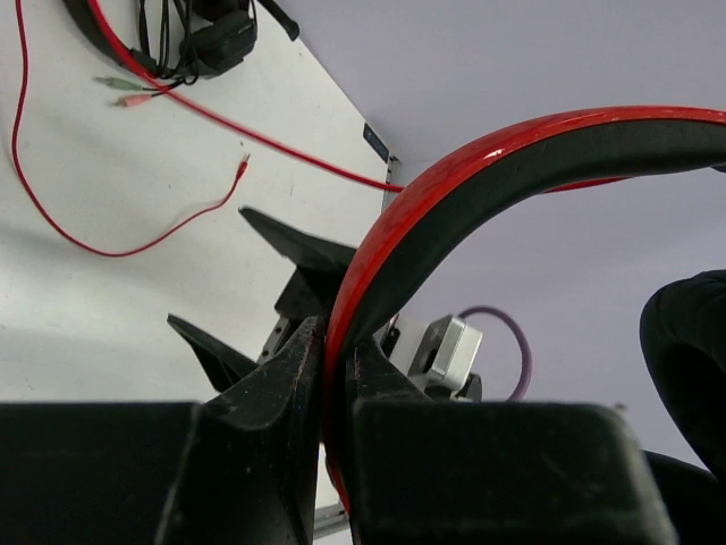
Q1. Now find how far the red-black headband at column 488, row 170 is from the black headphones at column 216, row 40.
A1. 17.8 in.

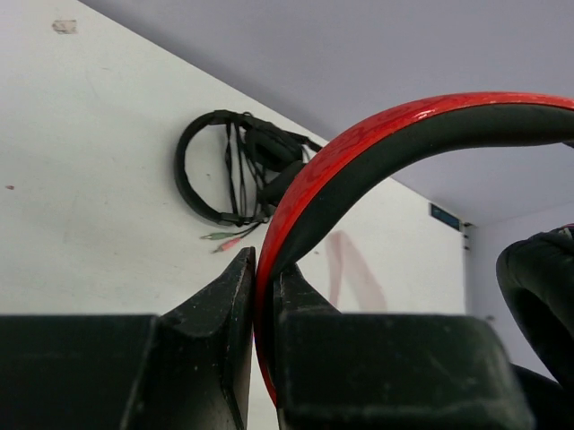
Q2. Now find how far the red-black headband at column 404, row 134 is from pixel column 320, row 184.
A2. 1.1 in.

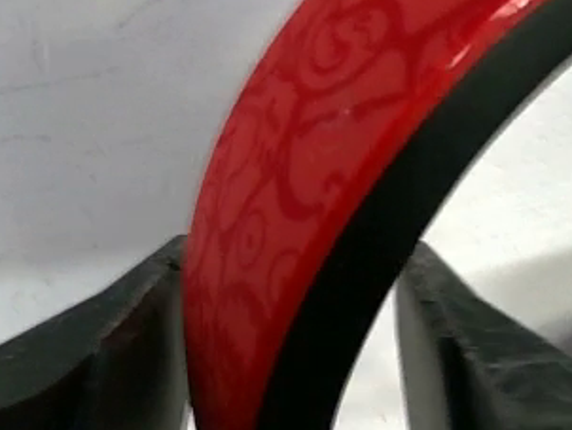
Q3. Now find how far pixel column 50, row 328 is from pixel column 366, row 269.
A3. 1.6 in.

